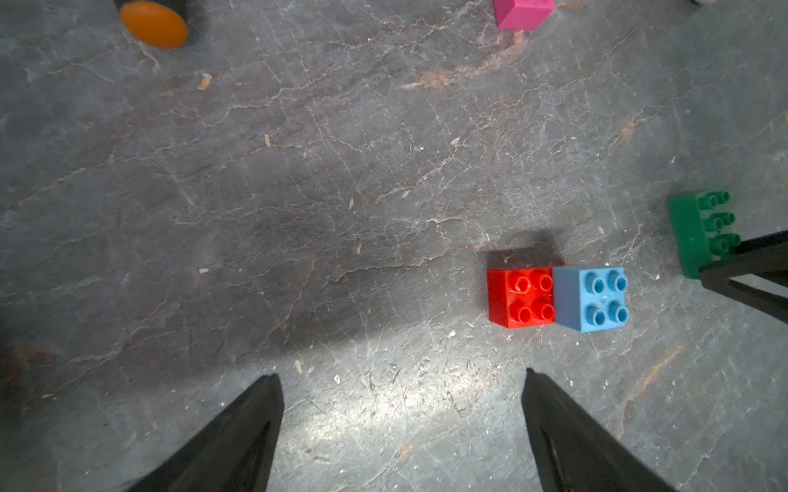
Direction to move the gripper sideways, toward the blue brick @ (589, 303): right.
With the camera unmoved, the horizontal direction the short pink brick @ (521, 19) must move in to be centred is left.
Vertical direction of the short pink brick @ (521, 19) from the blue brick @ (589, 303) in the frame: up
